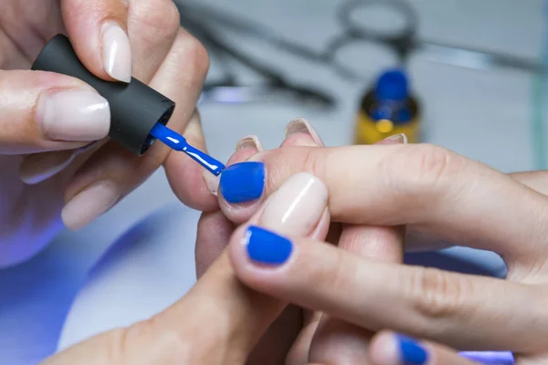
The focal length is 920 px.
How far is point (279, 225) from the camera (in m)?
0.190
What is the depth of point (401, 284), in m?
0.190
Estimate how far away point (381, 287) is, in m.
0.188
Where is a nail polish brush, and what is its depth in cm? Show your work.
Location: (125, 106)
Opposite edges: (45, 47), (218, 173)
Apparent size = √((218 − 45)² + (173 − 47)²) = 214 px
Real size ≈ 5.0 cm
Distance = focal length × real size ÷ apparent size = 920 × 5.0 ÷ 214 = 21.5 cm
